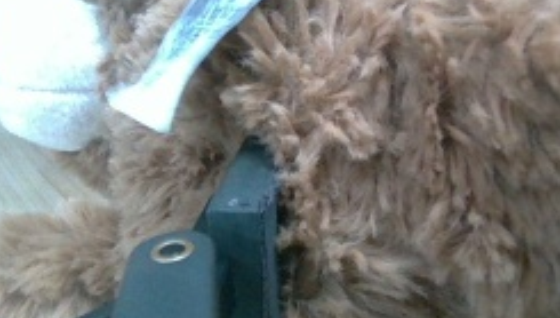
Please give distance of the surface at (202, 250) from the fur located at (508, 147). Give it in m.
roughly 0.045m
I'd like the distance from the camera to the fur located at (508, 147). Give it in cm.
roughly 6.7cm
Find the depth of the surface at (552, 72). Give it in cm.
roughly 6.1cm
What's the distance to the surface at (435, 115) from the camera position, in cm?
roughly 7.3cm
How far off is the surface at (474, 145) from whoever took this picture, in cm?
roughly 7.0cm
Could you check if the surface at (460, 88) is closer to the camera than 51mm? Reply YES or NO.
NO
